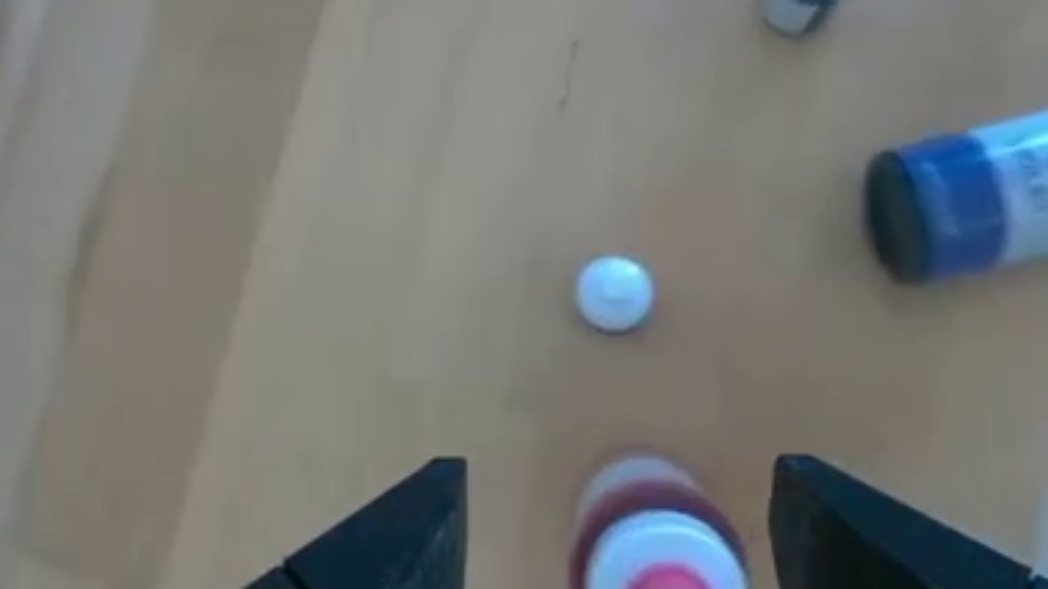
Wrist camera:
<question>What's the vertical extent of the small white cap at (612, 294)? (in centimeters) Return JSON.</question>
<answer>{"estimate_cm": 3.6}</answer>
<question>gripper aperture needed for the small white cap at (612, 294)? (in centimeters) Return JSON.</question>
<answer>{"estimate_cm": 1.9}</answer>
